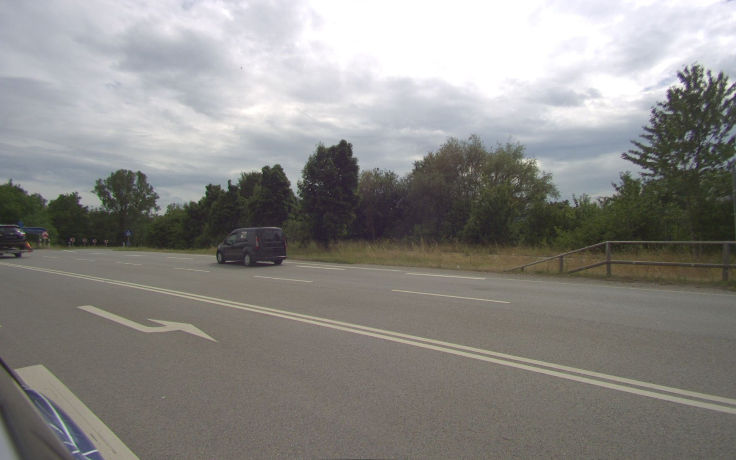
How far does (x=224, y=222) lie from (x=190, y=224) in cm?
914

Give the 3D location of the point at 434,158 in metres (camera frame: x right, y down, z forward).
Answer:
(7.73, -7.29, 40.80)

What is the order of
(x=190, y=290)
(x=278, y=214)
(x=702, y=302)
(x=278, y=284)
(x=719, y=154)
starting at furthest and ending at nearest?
(x=278, y=214) → (x=719, y=154) → (x=278, y=284) → (x=190, y=290) → (x=702, y=302)

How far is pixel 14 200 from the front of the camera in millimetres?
51354

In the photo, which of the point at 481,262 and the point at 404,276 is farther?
the point at 481,262

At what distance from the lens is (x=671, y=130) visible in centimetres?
1859

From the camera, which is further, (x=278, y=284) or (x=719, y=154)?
(x=719, y=154)

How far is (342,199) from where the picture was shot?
1121 inches

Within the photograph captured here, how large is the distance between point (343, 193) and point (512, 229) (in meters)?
12.2

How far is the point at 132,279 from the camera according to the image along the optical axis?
13.5 m

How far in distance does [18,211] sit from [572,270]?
208 ft

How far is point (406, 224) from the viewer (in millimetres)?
36207

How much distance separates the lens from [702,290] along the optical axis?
895cm

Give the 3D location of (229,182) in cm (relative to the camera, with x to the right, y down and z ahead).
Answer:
(-1602, -547, 4621)

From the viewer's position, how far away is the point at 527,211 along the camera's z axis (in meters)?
28.0

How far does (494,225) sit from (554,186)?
34.7ft

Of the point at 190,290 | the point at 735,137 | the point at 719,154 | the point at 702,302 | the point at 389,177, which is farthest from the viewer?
the point at 389,177

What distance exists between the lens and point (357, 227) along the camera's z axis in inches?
1575

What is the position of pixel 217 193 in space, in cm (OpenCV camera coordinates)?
(-2011, -481, 5333)

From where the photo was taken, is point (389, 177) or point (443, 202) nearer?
point (443, 202)

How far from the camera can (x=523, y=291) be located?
30.6 ft

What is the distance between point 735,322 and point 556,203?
29.0m

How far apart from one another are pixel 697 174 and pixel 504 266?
960 centimetres
